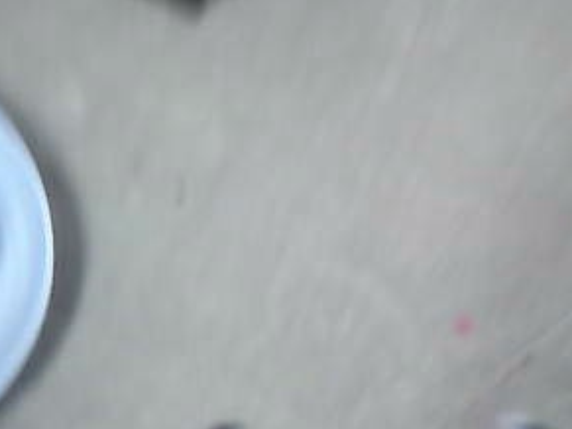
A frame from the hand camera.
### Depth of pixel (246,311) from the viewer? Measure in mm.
About 438 millimetres.

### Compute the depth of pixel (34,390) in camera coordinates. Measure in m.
About 0.413 metres.

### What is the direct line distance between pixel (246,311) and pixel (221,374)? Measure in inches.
About 1.3 inches.

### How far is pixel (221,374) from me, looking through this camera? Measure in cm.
About 42.5 centimetres.

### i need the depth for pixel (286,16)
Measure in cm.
About 50.3 centimetres.

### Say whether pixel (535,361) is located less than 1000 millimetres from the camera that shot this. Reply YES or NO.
YES.

